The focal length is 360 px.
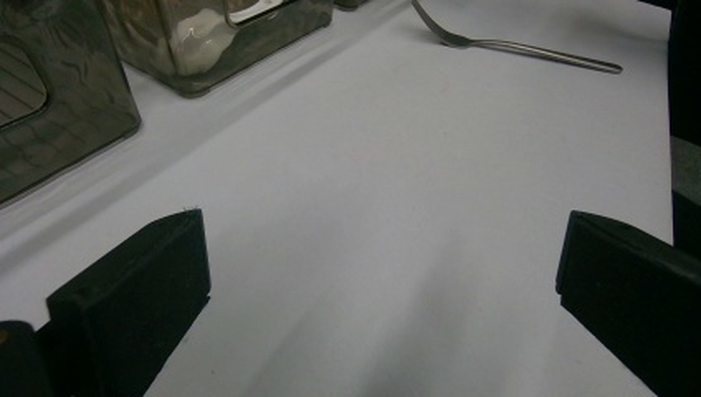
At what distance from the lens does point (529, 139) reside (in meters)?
0.226

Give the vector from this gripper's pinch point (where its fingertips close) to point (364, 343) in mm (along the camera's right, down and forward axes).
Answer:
(-5, 46, 18)

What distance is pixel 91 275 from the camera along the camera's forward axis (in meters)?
0.061

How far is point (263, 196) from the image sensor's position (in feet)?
0.560

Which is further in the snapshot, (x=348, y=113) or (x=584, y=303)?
(x=348, y=113)

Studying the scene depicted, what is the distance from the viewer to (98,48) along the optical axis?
15.0 cm

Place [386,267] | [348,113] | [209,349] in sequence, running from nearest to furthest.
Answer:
[209,349] → [386,267] → [348,113]

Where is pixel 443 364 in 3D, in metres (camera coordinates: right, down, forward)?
(0.034, 0.060, 0.130)

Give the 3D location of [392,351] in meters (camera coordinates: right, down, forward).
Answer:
(0.015, 0.056, 0.131)

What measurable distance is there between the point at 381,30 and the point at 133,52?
0.187 meters

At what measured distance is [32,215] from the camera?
0.487 feet

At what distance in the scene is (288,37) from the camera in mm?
252

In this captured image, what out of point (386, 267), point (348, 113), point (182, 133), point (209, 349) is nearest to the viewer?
point (209, 349)

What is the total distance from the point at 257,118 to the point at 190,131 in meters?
0.037

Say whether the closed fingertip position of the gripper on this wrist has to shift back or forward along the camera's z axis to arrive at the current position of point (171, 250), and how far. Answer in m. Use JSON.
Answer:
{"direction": "back", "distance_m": 0.042}

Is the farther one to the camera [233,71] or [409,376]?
[233,71]

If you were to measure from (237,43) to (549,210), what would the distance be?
201 mm

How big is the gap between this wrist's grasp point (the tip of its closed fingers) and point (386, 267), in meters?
0.046

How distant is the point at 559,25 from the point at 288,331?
390mm

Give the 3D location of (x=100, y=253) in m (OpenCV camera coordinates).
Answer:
(-0.099, 0.022, 0.141)

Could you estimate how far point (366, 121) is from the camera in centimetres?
21.7

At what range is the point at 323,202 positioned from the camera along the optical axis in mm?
173

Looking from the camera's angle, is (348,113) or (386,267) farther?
(348,113)

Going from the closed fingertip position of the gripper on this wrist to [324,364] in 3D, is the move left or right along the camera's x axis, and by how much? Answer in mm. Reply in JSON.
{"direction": "left", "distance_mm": 19}

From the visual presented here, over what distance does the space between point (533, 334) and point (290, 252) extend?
0.103 meters

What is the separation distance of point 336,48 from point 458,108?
103 millimetres

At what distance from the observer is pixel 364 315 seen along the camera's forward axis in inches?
5.45
